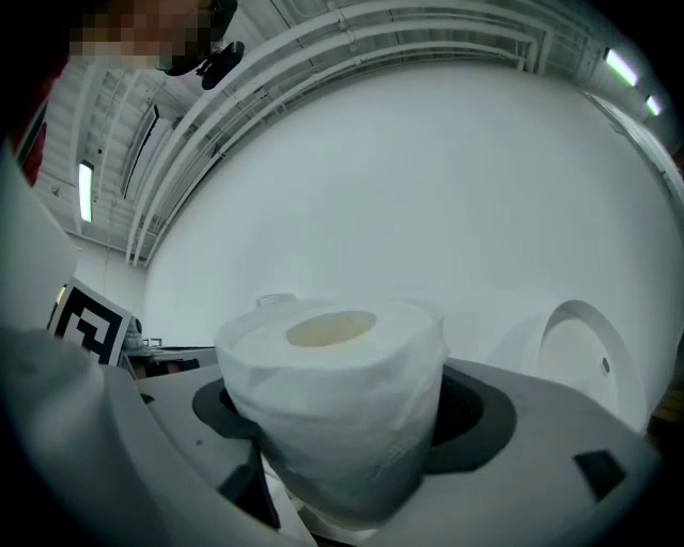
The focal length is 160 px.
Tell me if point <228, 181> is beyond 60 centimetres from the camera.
yes
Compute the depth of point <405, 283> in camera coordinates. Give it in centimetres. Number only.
38
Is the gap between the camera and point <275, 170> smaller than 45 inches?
yes
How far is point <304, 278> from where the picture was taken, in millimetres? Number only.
482
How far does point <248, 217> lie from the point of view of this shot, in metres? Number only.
0.69
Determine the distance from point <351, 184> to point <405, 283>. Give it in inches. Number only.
15
